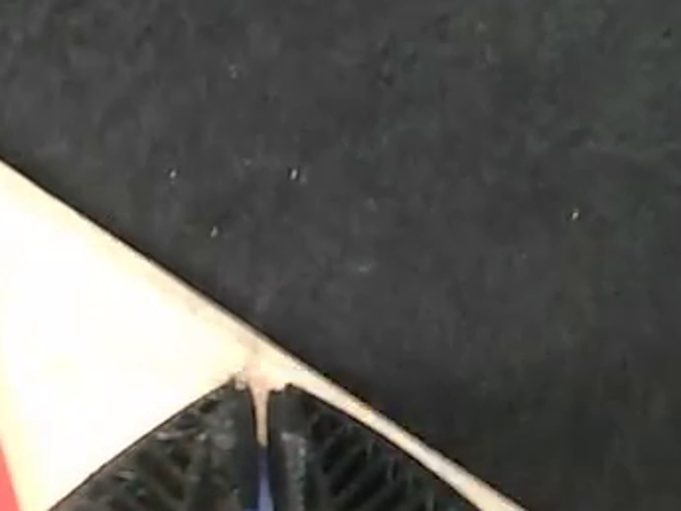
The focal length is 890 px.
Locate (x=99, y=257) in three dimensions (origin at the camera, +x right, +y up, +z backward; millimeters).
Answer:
(-32, 0, -118)

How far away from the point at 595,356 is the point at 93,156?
0.250ft

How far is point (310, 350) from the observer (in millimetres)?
128

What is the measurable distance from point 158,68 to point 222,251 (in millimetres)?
26

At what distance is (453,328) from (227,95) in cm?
4.5

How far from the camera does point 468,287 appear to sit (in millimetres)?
127

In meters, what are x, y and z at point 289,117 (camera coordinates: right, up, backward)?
(-0.007, 0.018, -0.119)

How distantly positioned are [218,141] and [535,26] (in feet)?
0.145

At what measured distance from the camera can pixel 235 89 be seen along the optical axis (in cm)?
11.8

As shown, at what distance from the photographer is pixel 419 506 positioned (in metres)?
0.105

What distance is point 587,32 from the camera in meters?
0.119

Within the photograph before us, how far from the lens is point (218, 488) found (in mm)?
114

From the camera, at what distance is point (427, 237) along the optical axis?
0.410ft

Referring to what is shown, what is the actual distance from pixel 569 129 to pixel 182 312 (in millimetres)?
58

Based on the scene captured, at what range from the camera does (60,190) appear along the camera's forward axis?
119 millimetres

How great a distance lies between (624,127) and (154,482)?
77mm

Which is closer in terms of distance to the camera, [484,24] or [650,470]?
[484,24]

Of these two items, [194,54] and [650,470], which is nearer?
[194,54]

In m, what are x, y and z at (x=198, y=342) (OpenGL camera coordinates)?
(-0.019, -0.012, -0.122)

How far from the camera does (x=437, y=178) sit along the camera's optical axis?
12.3cm
